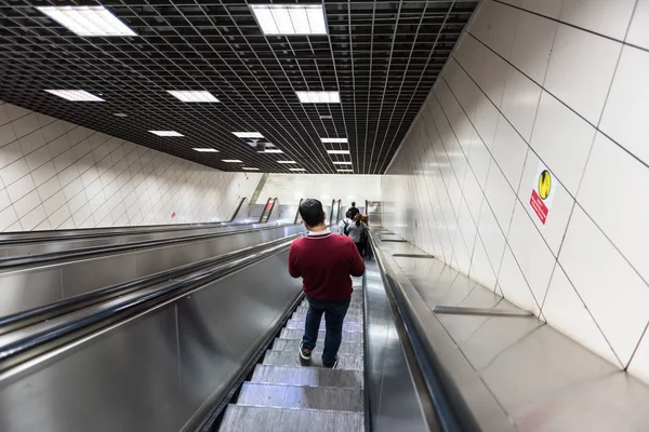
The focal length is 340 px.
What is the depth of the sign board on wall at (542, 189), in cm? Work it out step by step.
Edges: (546, 167), (538, 219)
Actual span ≈ 29.4 cm
Span in pixels = sqrt((546 - 538)^2 + (219 - 167)^2) = 53 px
Distance from the camera = focal length * actual span / span in pixels = 340 * 29.4 / 53 = 188.6 cm
